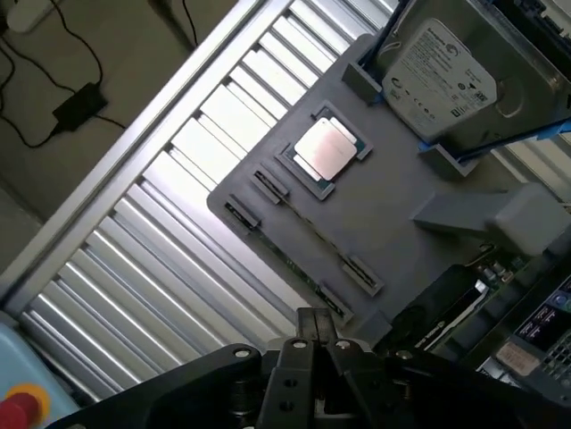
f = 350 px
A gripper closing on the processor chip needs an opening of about 4cm.
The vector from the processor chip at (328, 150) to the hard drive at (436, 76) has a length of 10cm.
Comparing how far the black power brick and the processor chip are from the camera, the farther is the black power brick.
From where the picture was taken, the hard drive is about 22cm away.
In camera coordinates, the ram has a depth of 31cm.
